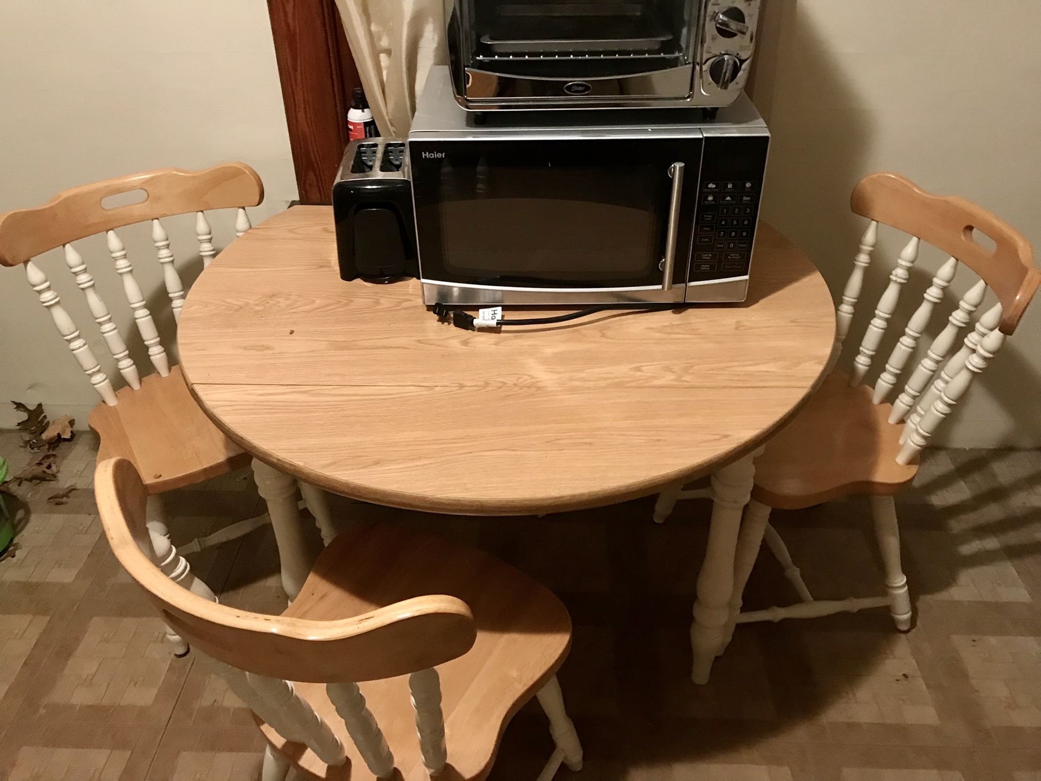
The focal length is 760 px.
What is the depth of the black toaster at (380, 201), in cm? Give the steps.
Edge pixels: (366, 140), (381, 282)
True span ≈ 22.6 cm
Span in pixels = √((381 − 366)² + (282 − 140)²) = 143 px
Distance from the camera = focal length × true span / span in pixels = 760 × 22.6 / 143 = 120.1 cm
